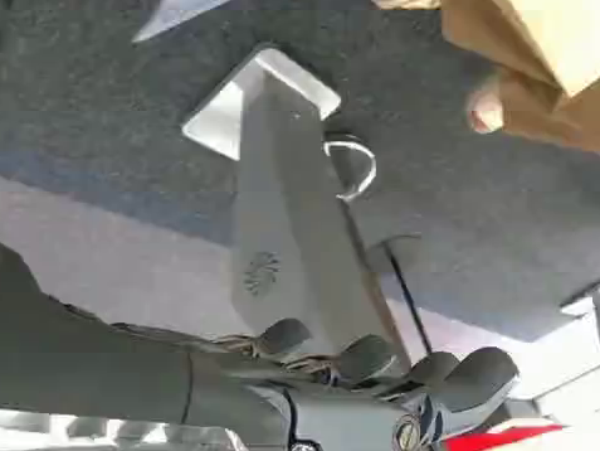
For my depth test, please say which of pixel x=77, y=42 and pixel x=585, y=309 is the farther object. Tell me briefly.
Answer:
Pixel x=585, y=309 is further.
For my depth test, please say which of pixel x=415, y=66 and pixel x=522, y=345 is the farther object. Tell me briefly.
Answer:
Pixel x=522, y=345 is further.
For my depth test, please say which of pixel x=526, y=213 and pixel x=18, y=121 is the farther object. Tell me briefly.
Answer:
Pixel x=526, y=213 is further.
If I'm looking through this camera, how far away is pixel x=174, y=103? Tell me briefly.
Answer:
Roughly 1.32 m from the viewpoint.
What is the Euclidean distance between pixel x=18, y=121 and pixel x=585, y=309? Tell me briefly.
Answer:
Somewhere around 3.35 m.
